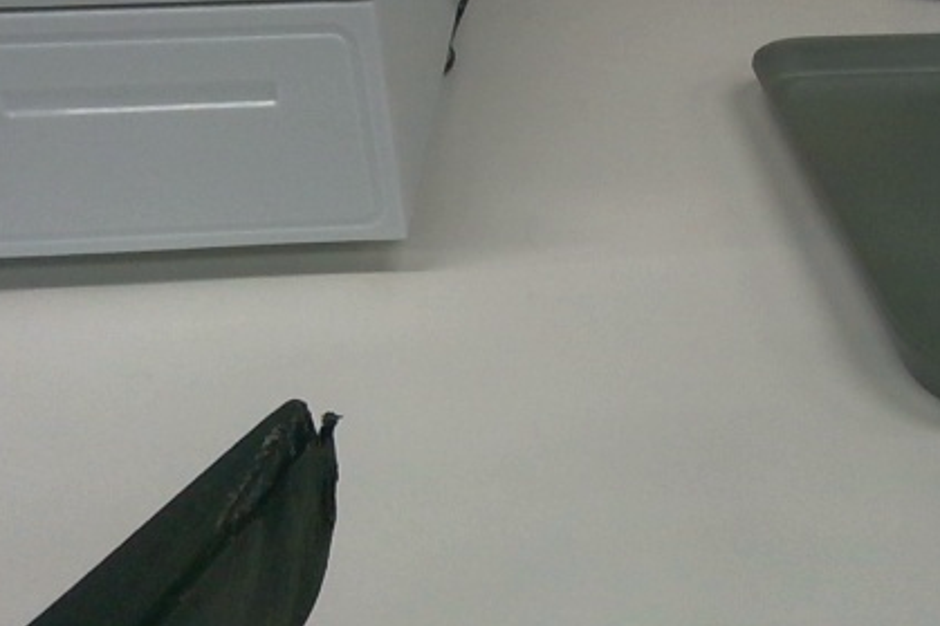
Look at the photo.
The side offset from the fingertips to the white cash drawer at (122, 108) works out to 14.9 centimetres to the left.
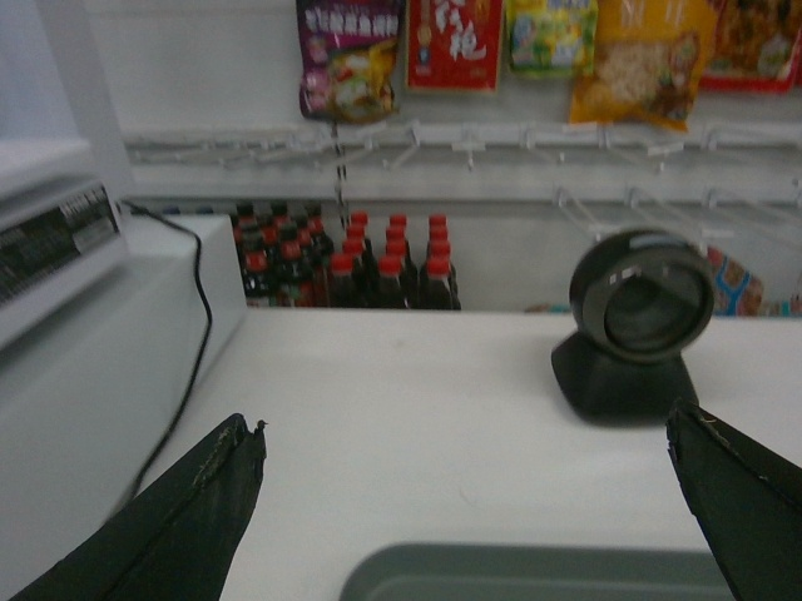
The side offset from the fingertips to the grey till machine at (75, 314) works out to 20.9 centimetres to the left.
